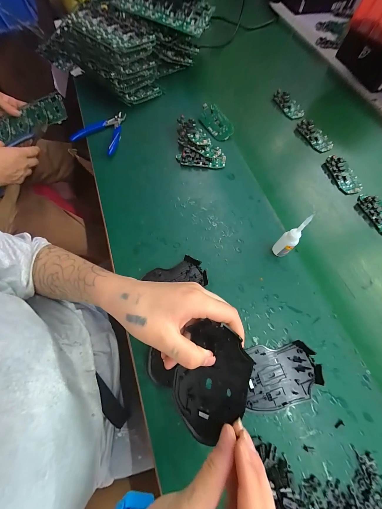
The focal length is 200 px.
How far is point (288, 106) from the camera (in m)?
0.497
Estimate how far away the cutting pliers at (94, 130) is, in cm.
44.3
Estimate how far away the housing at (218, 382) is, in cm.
20.3
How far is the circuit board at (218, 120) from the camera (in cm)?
45.7
